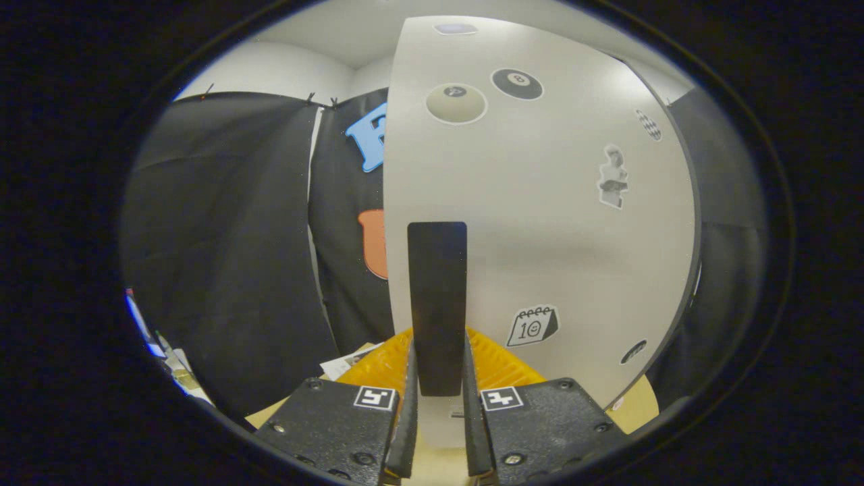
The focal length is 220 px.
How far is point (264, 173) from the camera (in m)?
0.66
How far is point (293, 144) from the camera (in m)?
0.75
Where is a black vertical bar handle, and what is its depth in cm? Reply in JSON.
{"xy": [436, 238], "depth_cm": 13.2}
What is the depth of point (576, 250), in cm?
16.2
